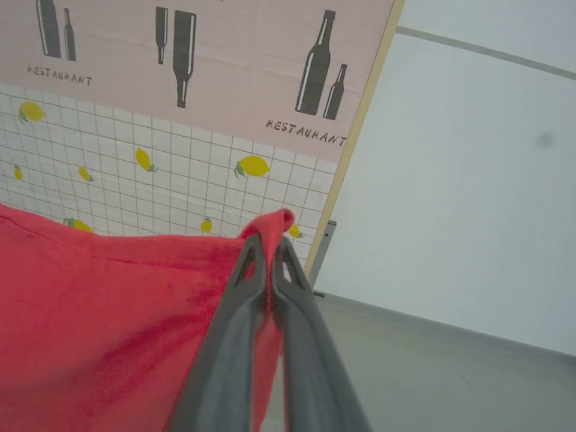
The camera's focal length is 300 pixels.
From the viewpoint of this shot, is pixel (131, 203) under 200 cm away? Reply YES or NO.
YES.
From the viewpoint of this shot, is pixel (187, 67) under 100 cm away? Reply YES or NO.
YES.
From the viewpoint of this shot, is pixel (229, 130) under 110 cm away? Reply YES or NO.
YES.
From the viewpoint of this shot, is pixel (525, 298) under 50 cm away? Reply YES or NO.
NO.
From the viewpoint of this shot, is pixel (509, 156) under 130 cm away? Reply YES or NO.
YES.
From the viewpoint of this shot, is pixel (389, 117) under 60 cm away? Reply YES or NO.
NO.
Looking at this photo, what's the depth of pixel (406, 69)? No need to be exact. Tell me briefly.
About 69 cm from the camera.
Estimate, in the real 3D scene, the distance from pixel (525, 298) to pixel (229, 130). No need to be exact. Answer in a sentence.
They're about 103 cm apart.
